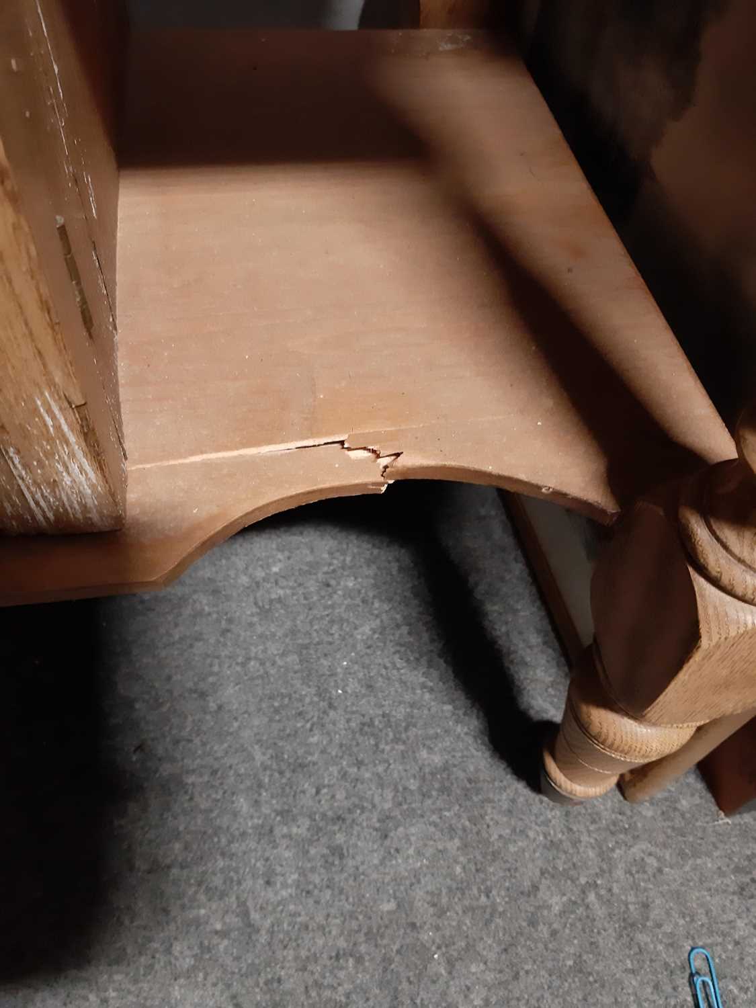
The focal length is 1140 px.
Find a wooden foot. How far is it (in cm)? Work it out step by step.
Position in the image: (600, 739)
Edges: (543, 789), (630, 717)
Size in the image = √((630 - 543)² + (789 - 717)²) = 113 px
Real size ≈ 4.3 cm
Distance = focal length × real size / size in the image = 1140 × 4.3 / 113 = 43.4 cm
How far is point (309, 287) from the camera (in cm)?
41.2
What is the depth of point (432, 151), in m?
0.454
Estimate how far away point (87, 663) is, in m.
0.586
